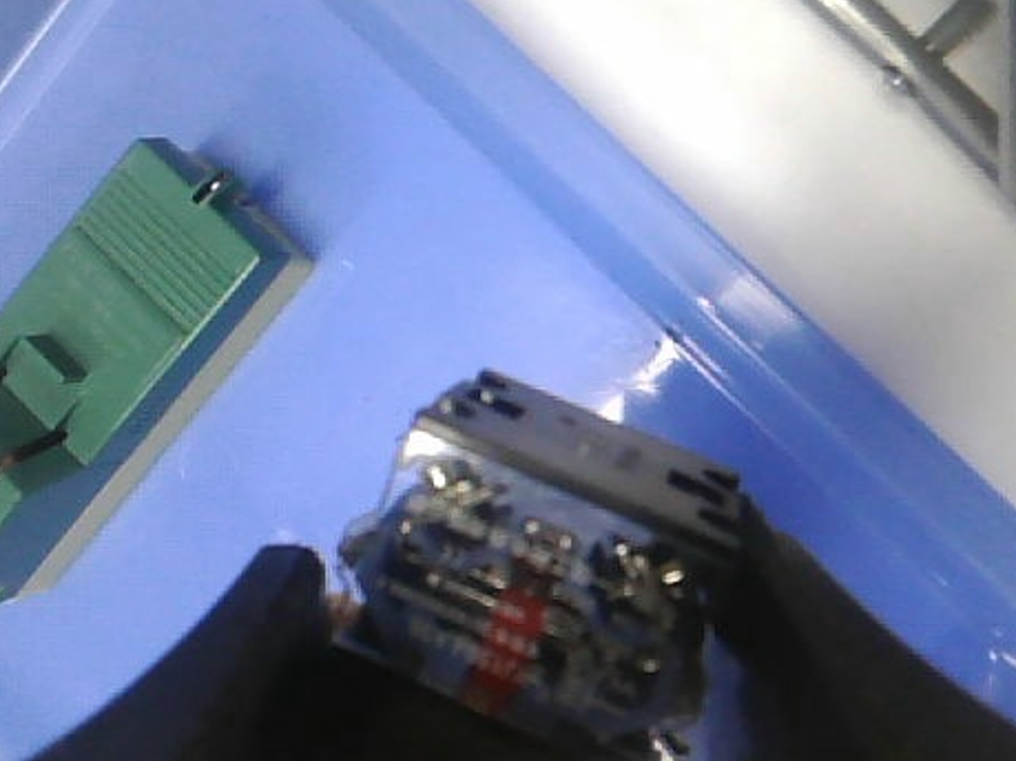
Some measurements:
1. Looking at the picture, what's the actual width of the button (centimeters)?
3.6 centimeters
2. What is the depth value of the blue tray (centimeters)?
26.6 centimeters
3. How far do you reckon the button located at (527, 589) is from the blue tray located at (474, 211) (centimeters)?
17.0 centimeters
